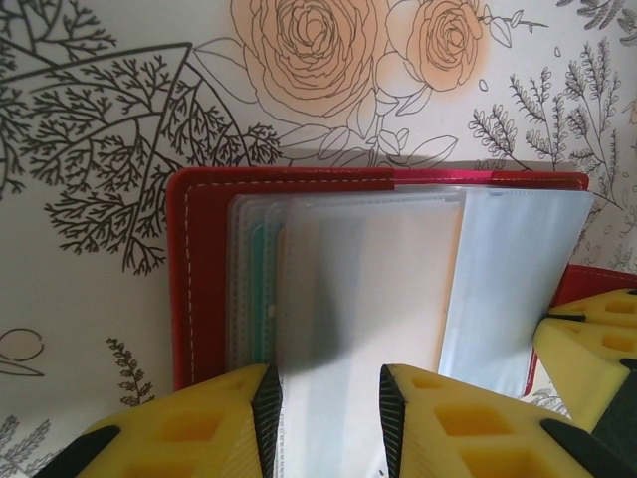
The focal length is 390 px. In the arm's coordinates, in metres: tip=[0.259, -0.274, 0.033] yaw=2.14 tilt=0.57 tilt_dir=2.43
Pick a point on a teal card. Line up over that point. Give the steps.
Teal card: pixel (257, 289)
Where the gripper would land: (313, 365)
Gap right in the picture: about -0.013 m
Gap up in the picture: about 0.024 m
Picture right, in the arm's axes = (cos(yaw), sin(yaw)) = (cos(2.14), sin(2.14)) = (-0.539, 0.842)
Picture up, in the arm's axes = (-sin(yaw), cos(yaw)) = (-0.842, -0.539)
Move = gap right * picture right + gap up * picture up = -0.013 * (-0.539, 0.842) + 0.024 * (-0.842, -0.539) = (-0.013, -0.024) m
Goal = tip + move = (0.259, -0.274) + (-0.013, -0.024) = (0.246, -0.298) m
Distance to move = sqrt((-0.013)^2 + (-0.024)^2) = 0.027 m
Lined up before moving (within 0.02 m)? 0.027 >= 0.02, so no
